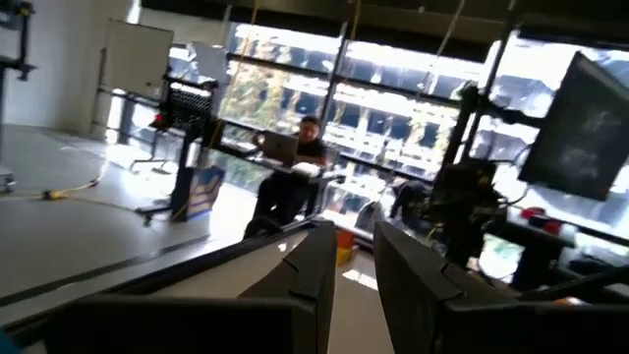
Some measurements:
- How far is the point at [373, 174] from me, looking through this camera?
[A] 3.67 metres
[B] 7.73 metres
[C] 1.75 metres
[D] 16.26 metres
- [A]
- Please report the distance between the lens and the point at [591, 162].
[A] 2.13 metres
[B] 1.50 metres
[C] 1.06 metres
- [C]
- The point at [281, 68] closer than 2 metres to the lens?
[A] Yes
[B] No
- [B]
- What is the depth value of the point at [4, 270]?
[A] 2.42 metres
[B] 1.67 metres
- [B]
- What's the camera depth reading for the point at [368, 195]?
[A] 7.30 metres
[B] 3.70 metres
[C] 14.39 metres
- [B]
